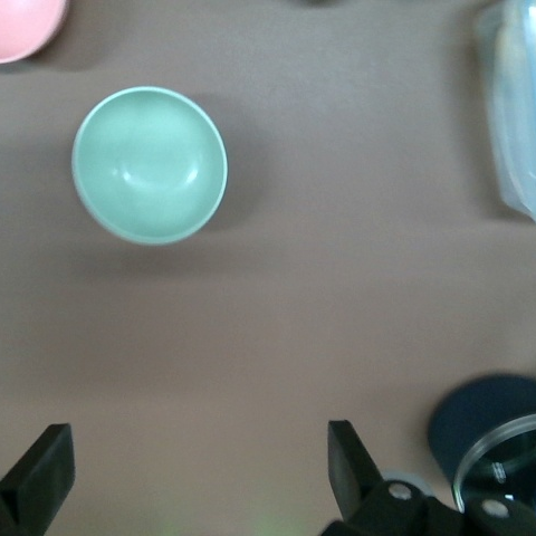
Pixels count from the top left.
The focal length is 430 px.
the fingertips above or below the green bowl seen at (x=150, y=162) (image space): Below
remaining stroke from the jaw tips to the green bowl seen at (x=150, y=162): 0.277 metres
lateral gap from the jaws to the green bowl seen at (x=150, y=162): Left: 0.065 metres
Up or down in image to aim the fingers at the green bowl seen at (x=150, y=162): Up
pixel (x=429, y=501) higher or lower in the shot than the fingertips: Lower
